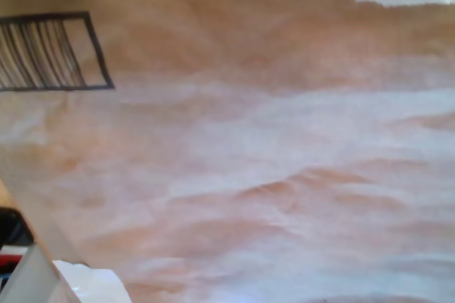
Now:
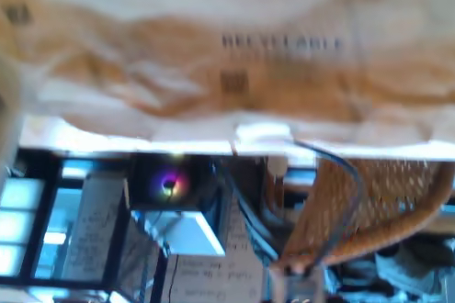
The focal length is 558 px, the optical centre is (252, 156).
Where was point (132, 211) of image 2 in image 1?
out of view
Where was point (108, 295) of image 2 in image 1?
out of view
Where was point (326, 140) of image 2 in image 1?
out of view
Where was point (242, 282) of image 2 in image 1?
out of view
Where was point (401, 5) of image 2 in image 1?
out of view
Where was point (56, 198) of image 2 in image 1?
out of view
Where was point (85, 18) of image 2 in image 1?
out of view
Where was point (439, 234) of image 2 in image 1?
out of view
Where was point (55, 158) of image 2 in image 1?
out of view
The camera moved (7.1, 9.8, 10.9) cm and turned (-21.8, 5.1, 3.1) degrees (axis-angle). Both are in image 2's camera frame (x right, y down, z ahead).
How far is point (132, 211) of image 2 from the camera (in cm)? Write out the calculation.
Same point in image 1: out of view, so can't triangulate
Estimated depth ~ 182.5 cm
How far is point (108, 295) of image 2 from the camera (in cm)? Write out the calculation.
Same point in image 1: out of view, so can't triangulate
Estimated depth ~ 180.9 cm
